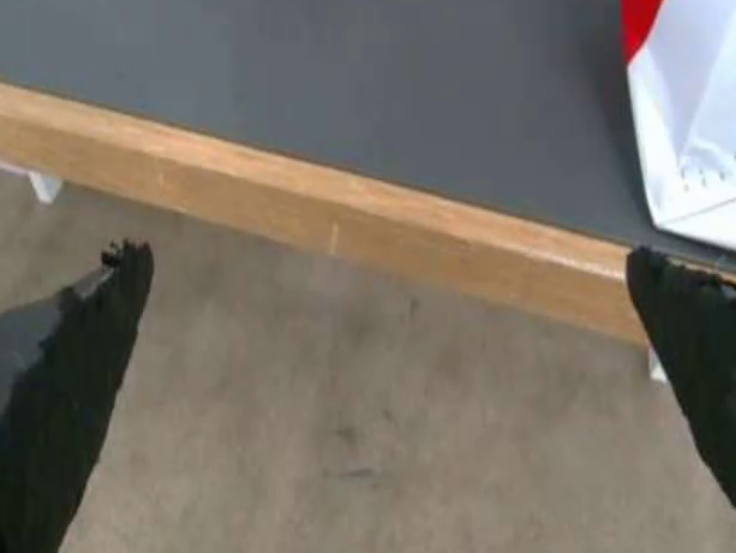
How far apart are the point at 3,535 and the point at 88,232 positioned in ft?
3.883

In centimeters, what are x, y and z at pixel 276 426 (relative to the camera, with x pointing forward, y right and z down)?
(98.2, -15.4, 18.9)

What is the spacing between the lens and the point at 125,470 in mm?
914

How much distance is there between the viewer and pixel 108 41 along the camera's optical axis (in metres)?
0.246

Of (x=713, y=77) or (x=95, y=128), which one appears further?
(x=95, y=128)

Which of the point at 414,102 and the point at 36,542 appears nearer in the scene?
the point at 36,542

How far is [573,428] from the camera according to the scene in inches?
40.37

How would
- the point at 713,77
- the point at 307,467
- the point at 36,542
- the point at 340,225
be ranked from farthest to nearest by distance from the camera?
the point at 307,467, the point at 340,225, the point at 713,77, the point at 36,542

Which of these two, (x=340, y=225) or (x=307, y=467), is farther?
(x=307, y=467)

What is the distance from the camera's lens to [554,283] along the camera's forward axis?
207 millimetres

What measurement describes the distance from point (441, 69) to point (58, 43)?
16.4 cm

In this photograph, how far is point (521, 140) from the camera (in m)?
0.227

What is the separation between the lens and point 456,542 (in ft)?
2.984

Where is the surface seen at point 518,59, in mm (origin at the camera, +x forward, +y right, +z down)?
(254, 64, -70)

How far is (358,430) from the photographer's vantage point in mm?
994

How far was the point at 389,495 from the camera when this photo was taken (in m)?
0.937

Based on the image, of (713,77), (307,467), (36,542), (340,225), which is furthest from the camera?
(307,467)

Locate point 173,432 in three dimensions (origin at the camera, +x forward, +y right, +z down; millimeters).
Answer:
(957, -321, 193)

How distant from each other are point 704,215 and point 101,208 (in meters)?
1.185

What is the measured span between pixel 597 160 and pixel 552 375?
0.907 m

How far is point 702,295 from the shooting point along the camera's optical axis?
0.106 meters

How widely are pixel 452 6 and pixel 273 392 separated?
0.808 metres

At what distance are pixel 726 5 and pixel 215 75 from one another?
178 mm
